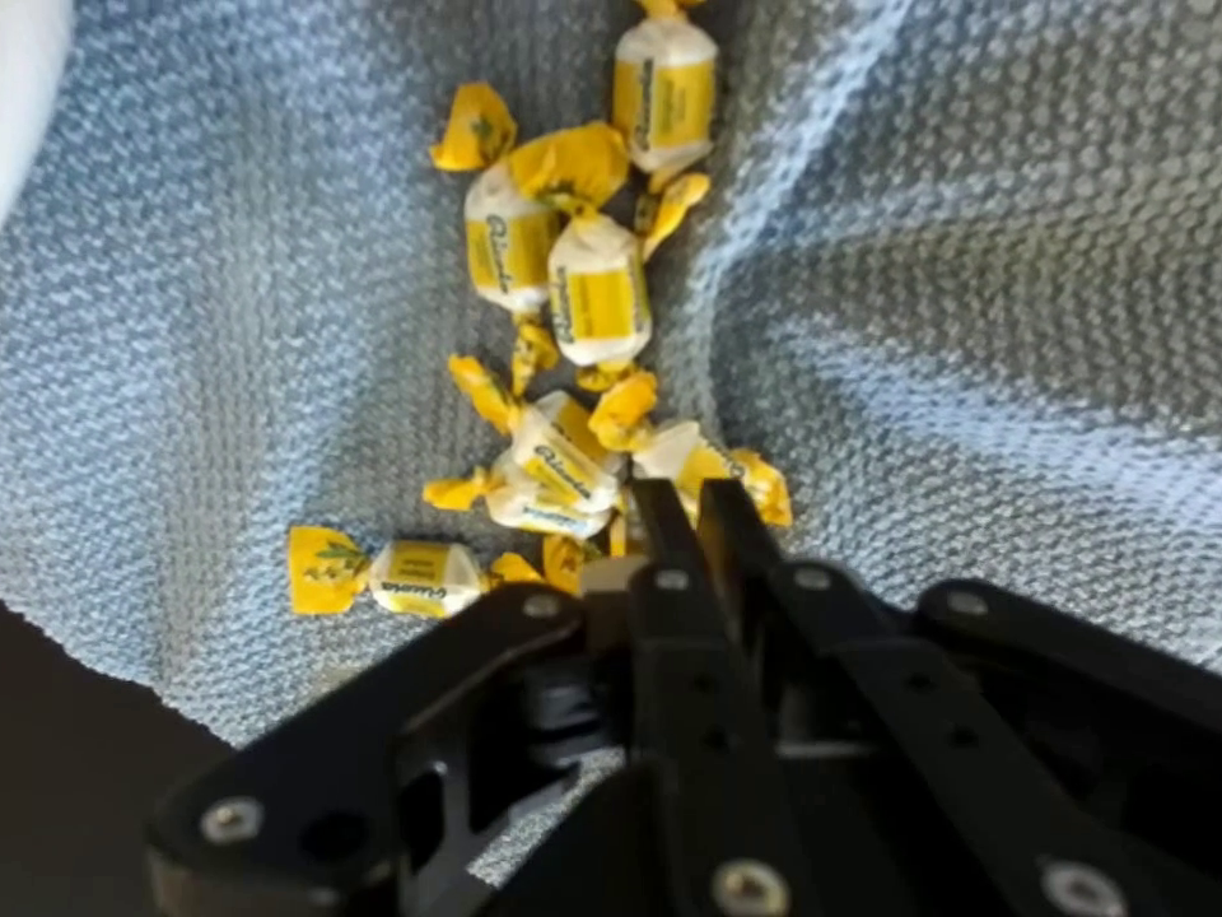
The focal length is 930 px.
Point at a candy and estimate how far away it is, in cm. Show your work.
Pixel: (421, 577)
Opposite edges: (288, 570), (540, 575)
Size in pixels = √((540 − 288)² + (575 − 570)²) = 252 px
Real size ≈ 5.7 cm
Depth = focal length × real size / size in pixels = 930 × 5.7 / 252 = 21.0 cm
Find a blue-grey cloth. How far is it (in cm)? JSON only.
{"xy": [993, 278], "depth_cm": 17.8}
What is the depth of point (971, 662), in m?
0.116
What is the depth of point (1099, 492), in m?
0.197
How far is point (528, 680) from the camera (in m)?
0.115
